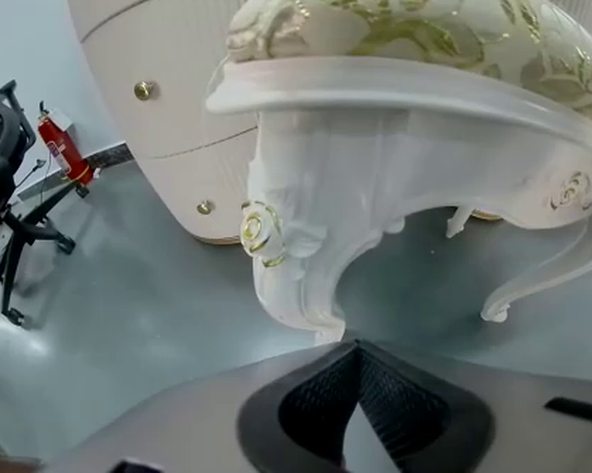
Question: So is pixel (411,291) further from the camera than 8.7 inches, would you say?
Answer: yes

Question: Determine the distance from pixel (437,338) to pixel (493,352). Reply in plain English.
Answer: 5.1 inches

Question: How far away from the viewer does pixel (403,343) sit? Reply in plain English.
Answer: 12.5 inches.

Question: What's the depth to pixel (437,338)? Reply in plain English.
Answer: About 12.2 inches from the camera.

Question: From the camera, how far is pixel (440,311)? Reply in plain English.
Answer: About 13.0 inches from the camera.

